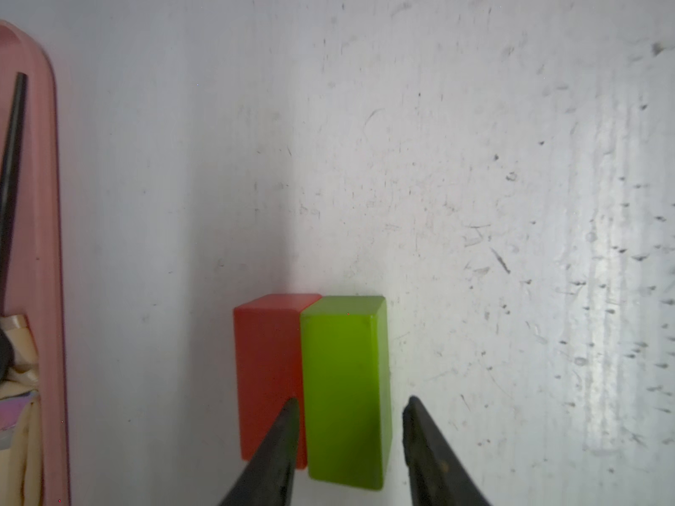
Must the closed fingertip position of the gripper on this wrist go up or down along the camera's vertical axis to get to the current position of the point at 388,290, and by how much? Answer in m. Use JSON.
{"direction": "up", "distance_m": 0.033}

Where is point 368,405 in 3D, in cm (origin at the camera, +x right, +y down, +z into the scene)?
(1.1, 5.1, 10.3)

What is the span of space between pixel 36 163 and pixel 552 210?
284 millimetres

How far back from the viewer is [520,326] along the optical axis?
0.112m

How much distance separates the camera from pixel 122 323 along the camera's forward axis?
7.01 inches

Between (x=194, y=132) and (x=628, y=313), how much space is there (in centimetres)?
20.8

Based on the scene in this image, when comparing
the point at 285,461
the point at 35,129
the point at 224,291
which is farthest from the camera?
the point at 35,129

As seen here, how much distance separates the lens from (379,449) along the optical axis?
0.338 ft

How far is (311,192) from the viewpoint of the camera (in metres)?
0.136

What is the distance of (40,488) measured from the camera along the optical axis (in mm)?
187

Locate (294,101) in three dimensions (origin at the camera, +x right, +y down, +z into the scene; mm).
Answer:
(-20, -68, 136)

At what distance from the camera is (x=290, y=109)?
137 mm

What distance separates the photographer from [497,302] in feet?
0.375

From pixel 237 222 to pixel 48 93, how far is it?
0.151 meters

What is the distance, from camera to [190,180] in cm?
15.7

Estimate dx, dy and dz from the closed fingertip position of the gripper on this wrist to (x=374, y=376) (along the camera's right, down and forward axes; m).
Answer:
(0.009, -0.007, 0.006)

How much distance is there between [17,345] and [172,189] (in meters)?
0.151

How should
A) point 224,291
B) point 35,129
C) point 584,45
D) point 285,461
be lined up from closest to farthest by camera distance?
1. point 285,461
2. point 584,45
3. point 224,291
4. point 35,129

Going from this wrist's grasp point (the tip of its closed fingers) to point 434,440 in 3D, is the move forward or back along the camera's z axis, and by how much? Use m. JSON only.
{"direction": "back", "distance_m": 0.023}

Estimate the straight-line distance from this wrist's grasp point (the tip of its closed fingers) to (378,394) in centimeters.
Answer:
1.2

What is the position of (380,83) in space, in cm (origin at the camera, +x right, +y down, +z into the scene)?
(1.9, -7.0, 12.4)

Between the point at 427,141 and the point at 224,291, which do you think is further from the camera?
the point at 224,291

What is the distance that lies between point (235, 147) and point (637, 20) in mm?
170

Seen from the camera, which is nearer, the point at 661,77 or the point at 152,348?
the point at 661,77

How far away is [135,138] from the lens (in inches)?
6.58

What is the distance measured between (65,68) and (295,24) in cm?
15.4

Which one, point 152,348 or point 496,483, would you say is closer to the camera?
point 496,483
